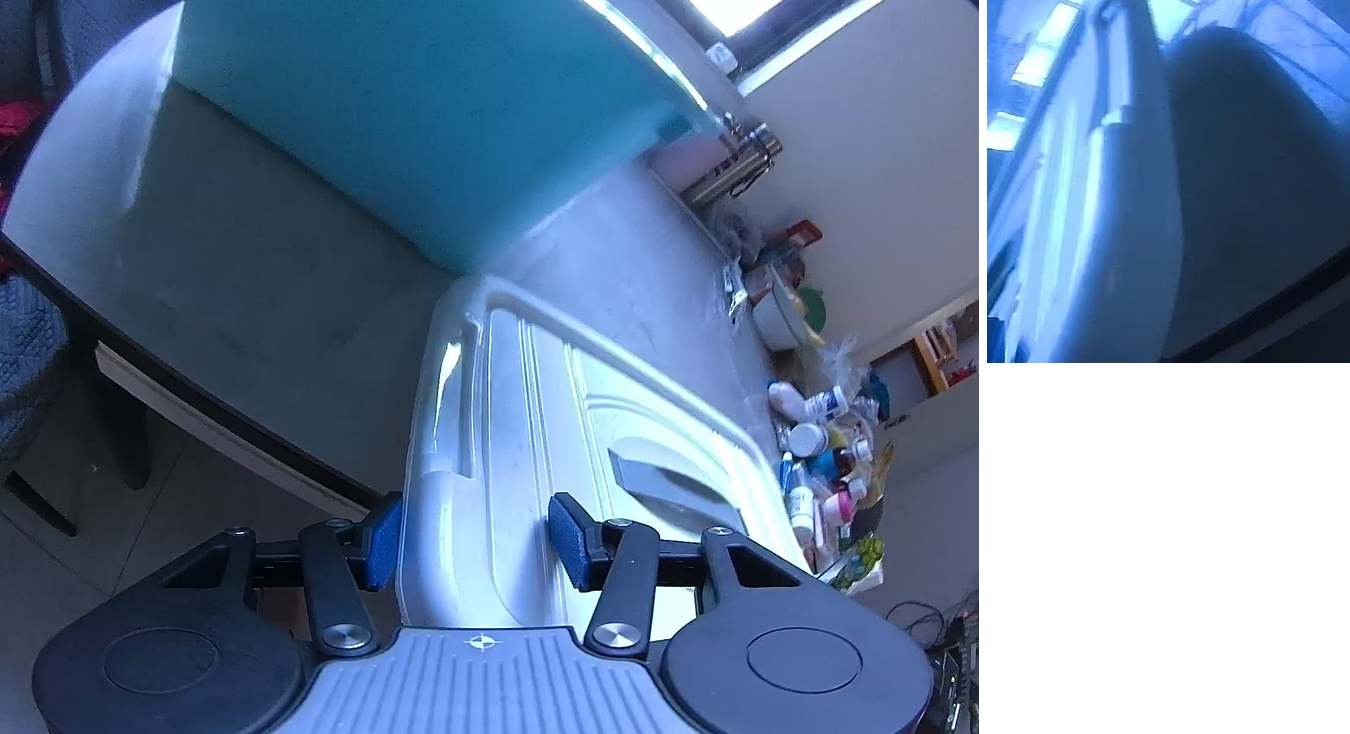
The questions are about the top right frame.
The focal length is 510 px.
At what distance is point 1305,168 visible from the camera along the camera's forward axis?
172 millimetres

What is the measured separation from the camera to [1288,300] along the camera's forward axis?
166 mm

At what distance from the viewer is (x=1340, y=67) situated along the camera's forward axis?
16.9cm

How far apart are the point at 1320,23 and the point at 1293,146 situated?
1.83 inches

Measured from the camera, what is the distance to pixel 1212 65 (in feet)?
0.72

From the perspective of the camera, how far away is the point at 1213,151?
0.21 m

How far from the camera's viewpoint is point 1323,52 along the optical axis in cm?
17.6

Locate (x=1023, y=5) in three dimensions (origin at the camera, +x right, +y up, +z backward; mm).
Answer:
(-127, 164, -444)

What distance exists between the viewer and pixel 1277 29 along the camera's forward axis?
194 millimetres

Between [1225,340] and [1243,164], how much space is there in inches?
2.55

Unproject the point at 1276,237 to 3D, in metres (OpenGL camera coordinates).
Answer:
(0.038, -0.018, -0.175)

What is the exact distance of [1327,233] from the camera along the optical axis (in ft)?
0.52

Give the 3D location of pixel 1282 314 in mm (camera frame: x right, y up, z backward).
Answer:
(40, -43, -169)

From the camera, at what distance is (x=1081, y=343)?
74 mm
